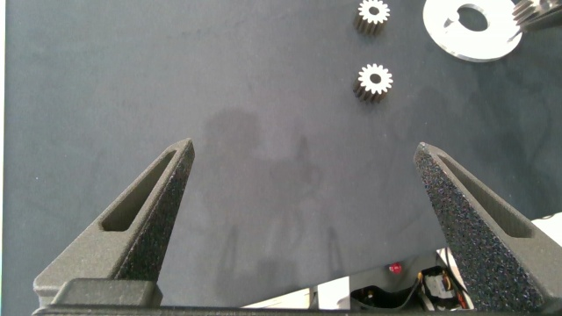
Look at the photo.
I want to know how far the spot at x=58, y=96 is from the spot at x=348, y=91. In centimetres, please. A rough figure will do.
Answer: 36 cm.
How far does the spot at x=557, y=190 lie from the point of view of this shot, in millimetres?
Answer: 342 mm.
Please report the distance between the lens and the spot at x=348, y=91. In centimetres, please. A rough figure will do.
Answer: 37 cm.
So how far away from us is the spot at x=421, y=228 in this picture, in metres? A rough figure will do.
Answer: 0.32 m.
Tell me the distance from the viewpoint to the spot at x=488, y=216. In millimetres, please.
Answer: 82 mm.
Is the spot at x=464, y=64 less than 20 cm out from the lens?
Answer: No.
